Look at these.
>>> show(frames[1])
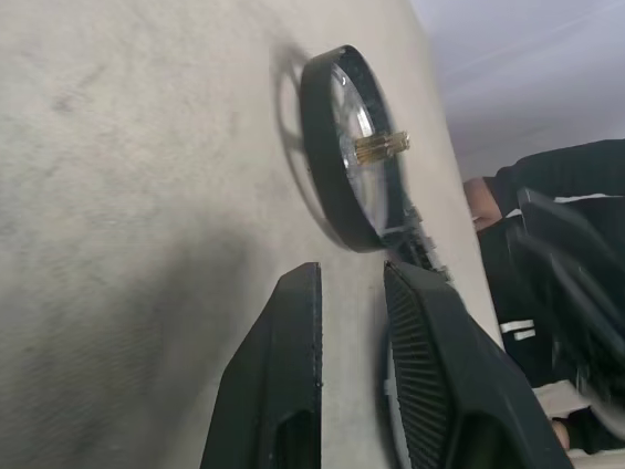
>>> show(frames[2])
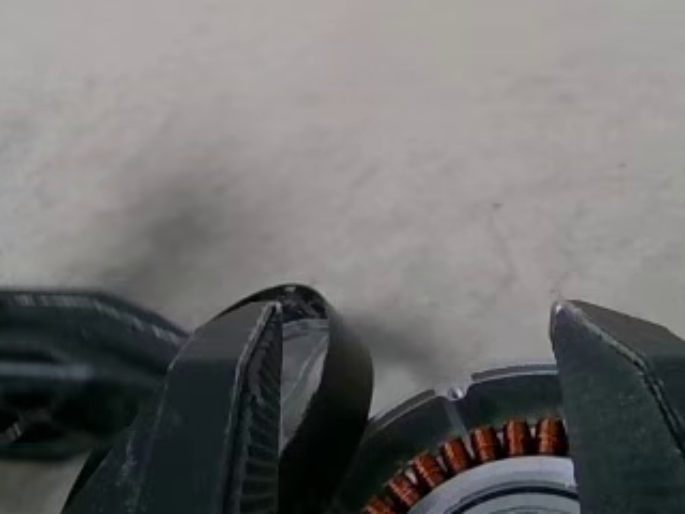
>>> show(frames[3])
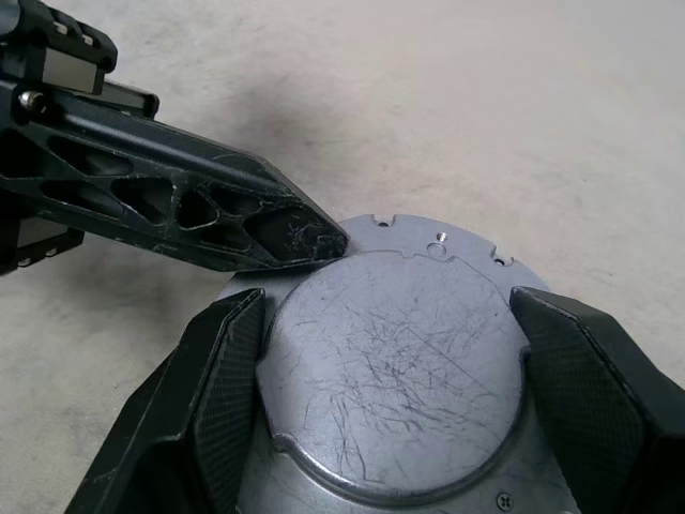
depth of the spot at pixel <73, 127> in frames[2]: 34.7 cm
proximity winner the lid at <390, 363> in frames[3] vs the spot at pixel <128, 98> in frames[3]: The lid at <390, 363> in frames[3]
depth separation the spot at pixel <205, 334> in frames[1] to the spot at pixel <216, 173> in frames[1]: 2.1 cm
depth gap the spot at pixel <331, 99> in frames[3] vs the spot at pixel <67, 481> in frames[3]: 9.7 cm
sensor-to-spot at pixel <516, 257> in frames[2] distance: 21.6 cm
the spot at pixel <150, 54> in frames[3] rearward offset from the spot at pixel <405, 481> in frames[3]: 15.0 cm
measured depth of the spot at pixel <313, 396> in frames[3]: 8.3 cm
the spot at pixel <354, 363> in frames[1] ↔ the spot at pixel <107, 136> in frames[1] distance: 11.5 cm
